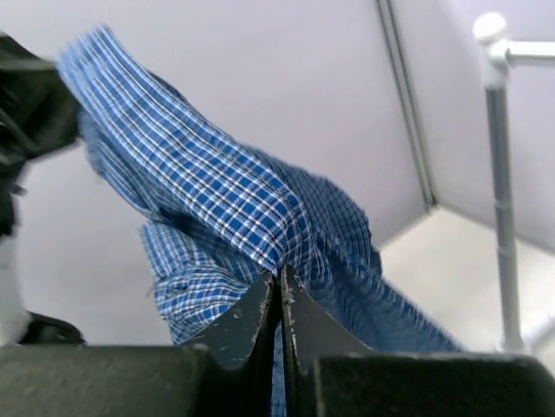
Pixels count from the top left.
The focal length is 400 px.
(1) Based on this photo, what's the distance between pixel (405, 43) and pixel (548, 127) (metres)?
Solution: Around 0.356 m.
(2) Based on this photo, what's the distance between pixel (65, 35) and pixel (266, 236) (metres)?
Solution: Around 0.661 m.
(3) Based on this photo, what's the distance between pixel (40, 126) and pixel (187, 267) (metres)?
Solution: Around 0.203 m.
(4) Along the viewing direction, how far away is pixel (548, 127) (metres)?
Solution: The depth is 0.685 m.
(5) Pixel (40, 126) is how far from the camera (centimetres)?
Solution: The depth is 31.0 cm.
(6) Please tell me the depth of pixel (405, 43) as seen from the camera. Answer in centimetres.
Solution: Its depth is about 88.6 cm.
